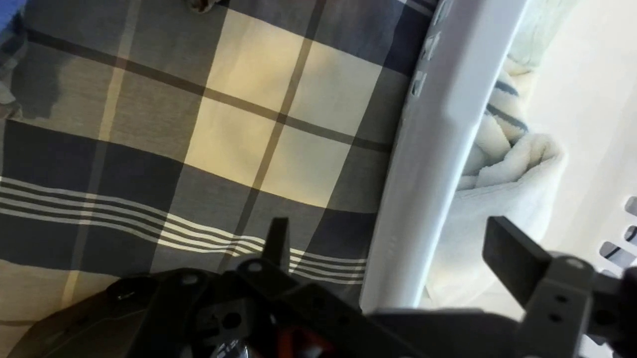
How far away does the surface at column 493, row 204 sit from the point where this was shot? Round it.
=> 39 centimeters.
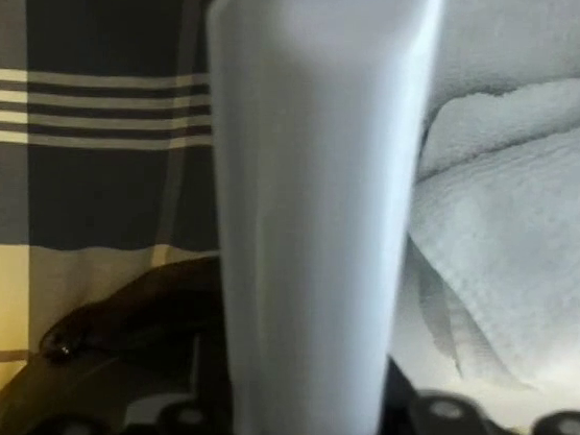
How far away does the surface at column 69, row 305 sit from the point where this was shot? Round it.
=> 44 centimeters.
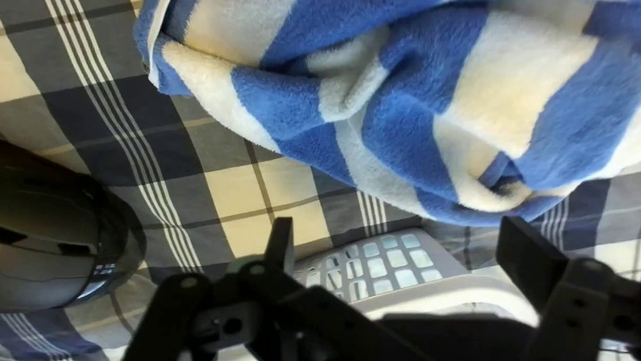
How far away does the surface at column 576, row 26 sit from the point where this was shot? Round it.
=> 24 centimeters.
